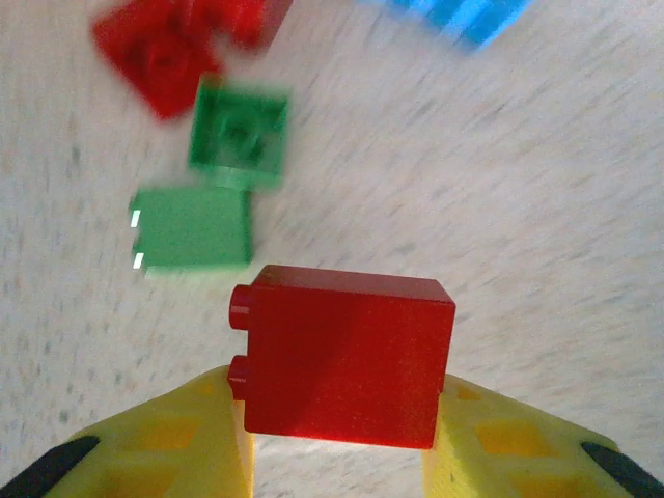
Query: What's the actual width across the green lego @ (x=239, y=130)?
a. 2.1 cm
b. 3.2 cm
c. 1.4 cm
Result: b. 3.2 cm
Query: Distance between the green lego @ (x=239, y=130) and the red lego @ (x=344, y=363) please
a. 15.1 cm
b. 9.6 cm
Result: b. 9.6 cm
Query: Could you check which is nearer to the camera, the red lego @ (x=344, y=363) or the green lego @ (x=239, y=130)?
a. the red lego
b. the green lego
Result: a. the red lego
